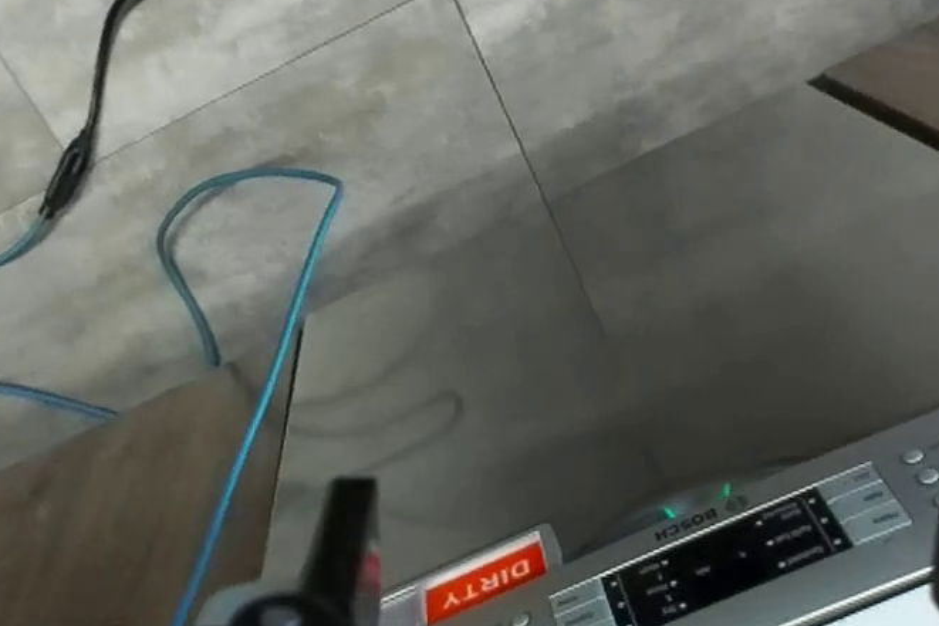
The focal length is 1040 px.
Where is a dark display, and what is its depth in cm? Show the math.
Location: (760, 548)
Endpoints: (611, 608), (833, 516)
Apparent span = √((833 - 611)² + (608 - 516)²) = 240 px
True span ≈ 11.8 cm
Depth = focal length · true span / apparent span = 1040 · 11.8 / 240 = 51.1 cm
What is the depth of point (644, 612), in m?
0.514
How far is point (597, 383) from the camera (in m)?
0.743
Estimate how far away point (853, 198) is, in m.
0.805
